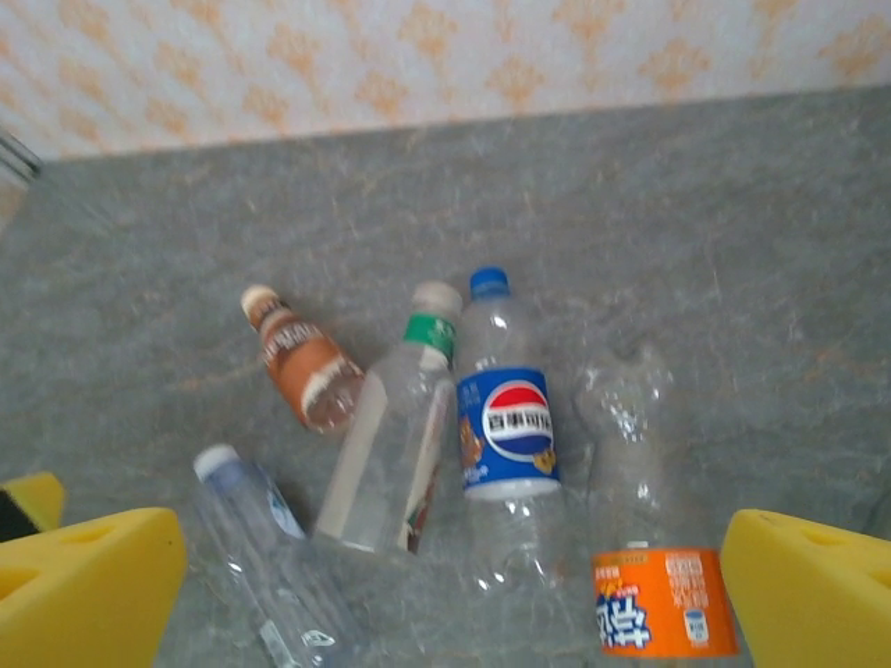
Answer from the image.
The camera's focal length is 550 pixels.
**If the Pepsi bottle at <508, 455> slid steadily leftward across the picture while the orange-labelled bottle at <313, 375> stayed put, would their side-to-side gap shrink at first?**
yes

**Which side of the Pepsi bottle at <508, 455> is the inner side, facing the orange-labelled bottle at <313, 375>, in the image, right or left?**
left

